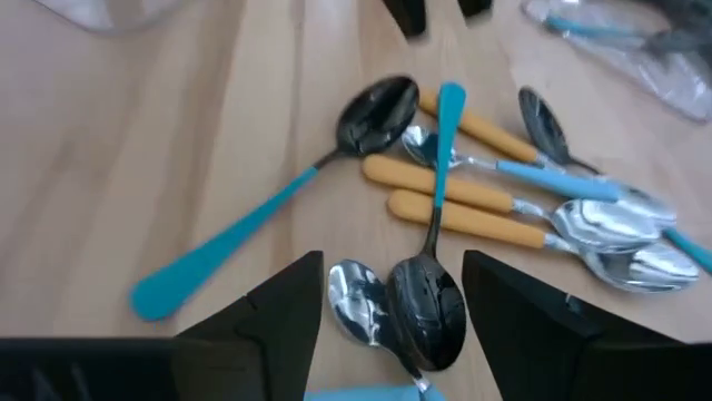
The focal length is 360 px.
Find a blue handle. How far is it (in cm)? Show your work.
Position in the image: (574, 187)
Opposite edges: (497, 170), (619, 195)
Apparent size = √((619 - 497)² + (195 - 170)²) = 125 px
Actual size ≈ 8.6 cm
Distance = focal length · actual size / apparent size = 360 · 8.6 / 125 = 24.8 cm
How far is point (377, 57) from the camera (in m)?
0.29
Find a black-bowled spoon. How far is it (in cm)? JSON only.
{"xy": [376, 116], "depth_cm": 22.4}
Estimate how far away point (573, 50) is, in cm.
37.5
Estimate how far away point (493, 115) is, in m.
0.28
